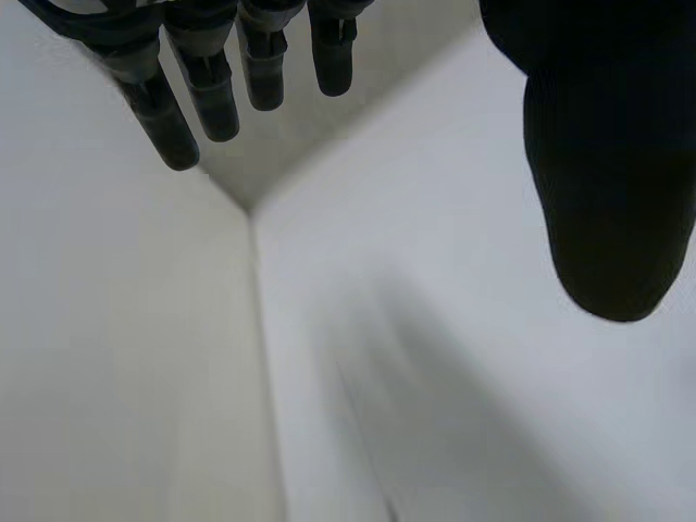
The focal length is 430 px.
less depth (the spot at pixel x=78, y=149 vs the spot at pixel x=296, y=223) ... the spot at pixel x=78, y=149
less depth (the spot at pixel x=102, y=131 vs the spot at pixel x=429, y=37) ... the spot at pixel x=102, y=131
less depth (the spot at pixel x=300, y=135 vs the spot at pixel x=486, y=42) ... the spot at pixel x=486, y=42
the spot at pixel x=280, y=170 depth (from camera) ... 69.8 centimetres
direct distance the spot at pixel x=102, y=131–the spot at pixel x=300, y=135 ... 28.3 centimetres
